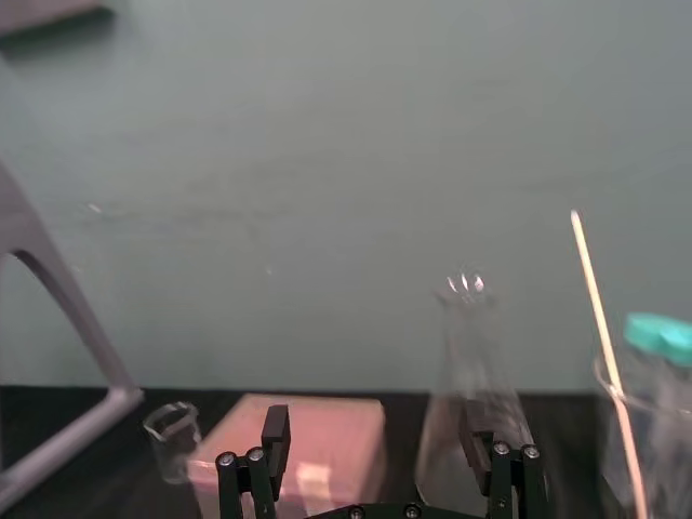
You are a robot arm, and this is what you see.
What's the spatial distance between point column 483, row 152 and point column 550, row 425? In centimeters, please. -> 36.8 centimeters
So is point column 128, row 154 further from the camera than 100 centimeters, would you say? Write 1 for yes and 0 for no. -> 0
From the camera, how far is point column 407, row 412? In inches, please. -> 15.0 inches
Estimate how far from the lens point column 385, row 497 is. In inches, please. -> 11.6 inches
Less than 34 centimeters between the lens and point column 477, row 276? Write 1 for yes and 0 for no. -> 0
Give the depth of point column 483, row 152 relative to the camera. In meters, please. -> 0.577 meters
